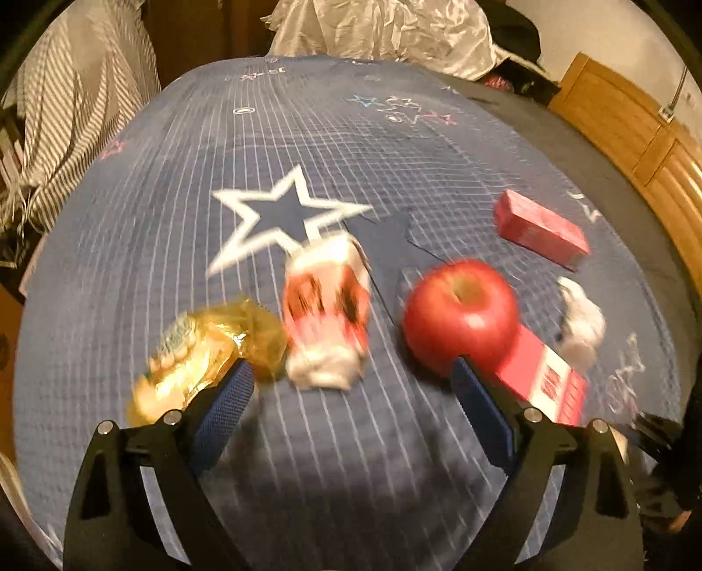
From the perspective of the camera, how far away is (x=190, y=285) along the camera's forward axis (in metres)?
0.168

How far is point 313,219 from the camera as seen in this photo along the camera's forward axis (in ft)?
0.720

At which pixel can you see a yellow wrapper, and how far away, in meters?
(198, 352), 0.115 meters

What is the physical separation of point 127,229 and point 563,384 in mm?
394

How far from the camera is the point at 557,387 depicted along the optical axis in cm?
14.4

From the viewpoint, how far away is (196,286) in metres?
0.168

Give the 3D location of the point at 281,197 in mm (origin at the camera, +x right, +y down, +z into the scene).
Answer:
(-67, -86, 229)

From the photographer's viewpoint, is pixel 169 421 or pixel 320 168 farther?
pixel 320 168

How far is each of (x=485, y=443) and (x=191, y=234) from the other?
0.784 feet

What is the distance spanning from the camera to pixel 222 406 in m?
0.081

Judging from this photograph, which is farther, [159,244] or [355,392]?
[159,244]

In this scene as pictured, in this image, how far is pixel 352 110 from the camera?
375mm

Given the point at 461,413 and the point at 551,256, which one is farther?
the point at 551,256

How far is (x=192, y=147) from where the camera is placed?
0.264 meters

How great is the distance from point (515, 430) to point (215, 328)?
135 mm

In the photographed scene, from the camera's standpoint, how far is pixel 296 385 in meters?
0.142

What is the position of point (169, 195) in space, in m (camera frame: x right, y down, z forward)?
(-0.190, -0.099, 0.214)

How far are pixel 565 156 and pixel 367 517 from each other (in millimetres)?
907
